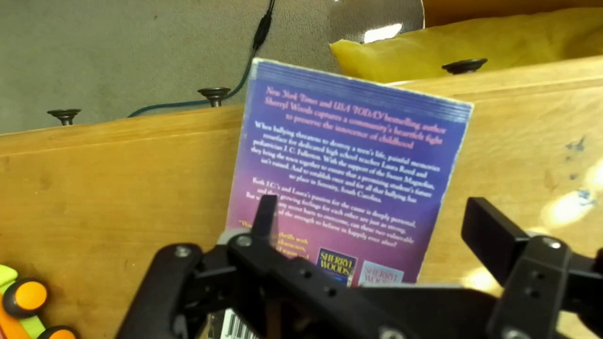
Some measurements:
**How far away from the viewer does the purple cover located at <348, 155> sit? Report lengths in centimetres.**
Approx. 17 cm

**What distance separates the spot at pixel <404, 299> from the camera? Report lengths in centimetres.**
Approx. 9 cm

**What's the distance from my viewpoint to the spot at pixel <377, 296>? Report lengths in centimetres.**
Approx. 9 cm

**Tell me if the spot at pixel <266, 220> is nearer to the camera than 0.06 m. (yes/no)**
No

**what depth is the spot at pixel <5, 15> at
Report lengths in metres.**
Approx. 1.19 m

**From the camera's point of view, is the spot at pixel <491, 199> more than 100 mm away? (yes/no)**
Yes

